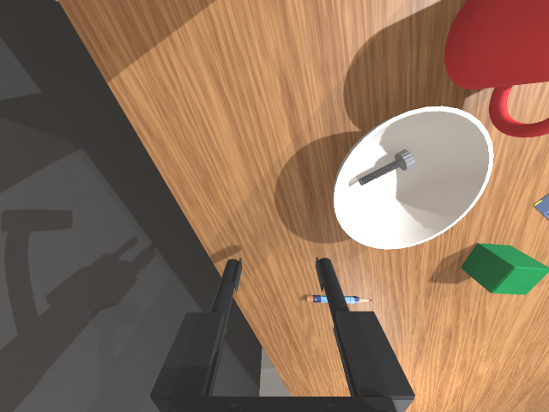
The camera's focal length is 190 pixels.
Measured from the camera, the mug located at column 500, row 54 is 12.3 cm away.
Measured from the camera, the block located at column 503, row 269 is 21.7 cm away.
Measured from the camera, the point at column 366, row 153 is 19.1 cm away.
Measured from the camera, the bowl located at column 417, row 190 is 20.2 cm away.
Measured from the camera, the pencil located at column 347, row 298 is 28.9 cm away.
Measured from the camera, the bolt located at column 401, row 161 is 18.2 cm away.
